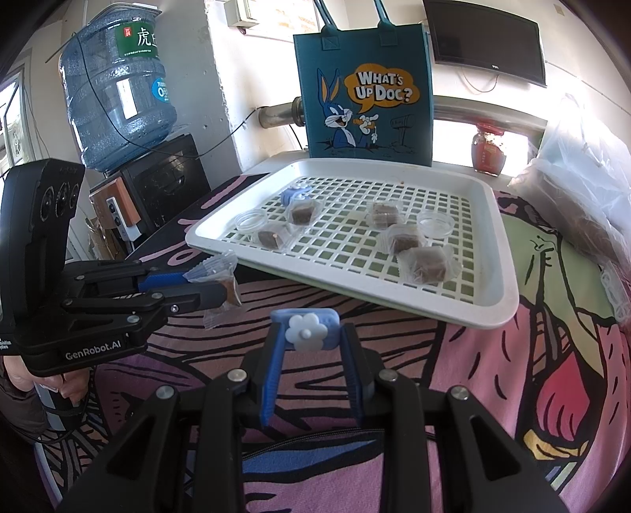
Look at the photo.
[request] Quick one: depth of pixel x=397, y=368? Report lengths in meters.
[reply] 0.138 m or so.
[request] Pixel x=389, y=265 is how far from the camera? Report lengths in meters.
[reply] 0.195 m from the camera.
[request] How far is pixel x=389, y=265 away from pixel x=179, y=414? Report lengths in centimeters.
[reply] Best guess: 18.0 cm.
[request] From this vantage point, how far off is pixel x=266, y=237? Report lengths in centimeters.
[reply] It's roughly 23.0 cm from the lens.
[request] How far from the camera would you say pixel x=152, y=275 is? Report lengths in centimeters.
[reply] Its depth is about 14.6 cm.
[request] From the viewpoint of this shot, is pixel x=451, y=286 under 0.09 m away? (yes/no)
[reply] No.
